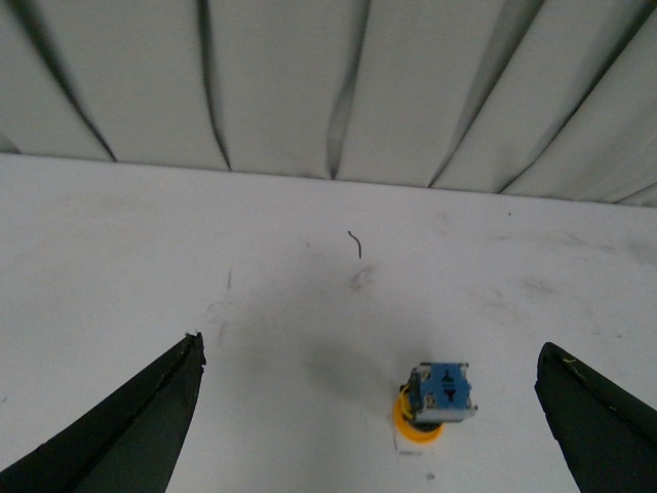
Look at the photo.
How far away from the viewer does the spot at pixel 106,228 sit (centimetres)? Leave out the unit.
38.9
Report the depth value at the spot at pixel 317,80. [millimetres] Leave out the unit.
333
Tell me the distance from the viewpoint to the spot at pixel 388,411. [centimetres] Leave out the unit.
30.8
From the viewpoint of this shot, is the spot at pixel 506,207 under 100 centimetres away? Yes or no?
yes
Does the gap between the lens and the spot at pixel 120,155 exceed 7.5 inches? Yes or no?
yes
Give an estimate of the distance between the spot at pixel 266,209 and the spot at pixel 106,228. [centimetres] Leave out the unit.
15.4
